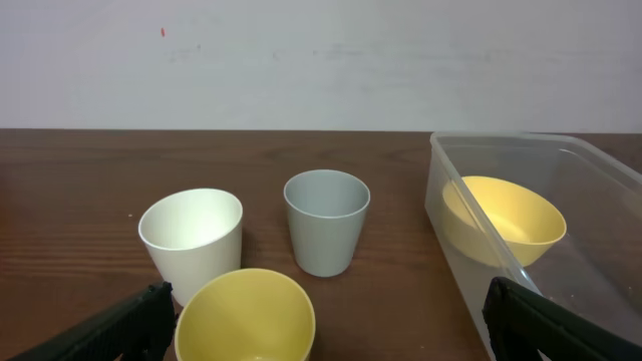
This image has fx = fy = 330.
Answer false or true: in the wrist camera view, the gripper is to the right of the yellow cup at column 246, row 321.
Answer:
true
Which direction, left or right, would you tug the white cup at column 191, row 224 to get it farther from the middle of the image?
Answer:
left
When listing objects in order starting from the image's left edge, does the white cup at column 191, row 224 come after or before the gripper?
Answer:
before
